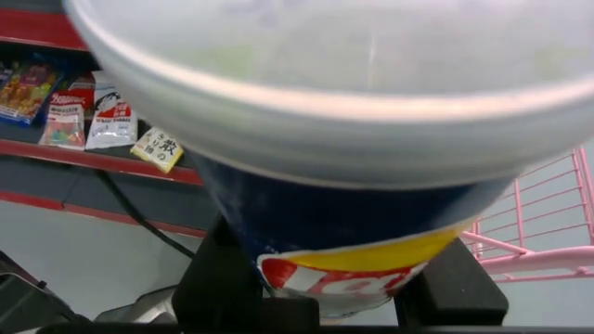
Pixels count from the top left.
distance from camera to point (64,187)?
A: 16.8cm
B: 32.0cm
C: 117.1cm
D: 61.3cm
C

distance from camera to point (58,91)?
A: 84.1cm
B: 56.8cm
A

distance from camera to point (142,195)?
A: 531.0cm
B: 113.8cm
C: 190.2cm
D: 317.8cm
B

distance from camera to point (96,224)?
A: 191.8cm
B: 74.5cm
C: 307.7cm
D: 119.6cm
D

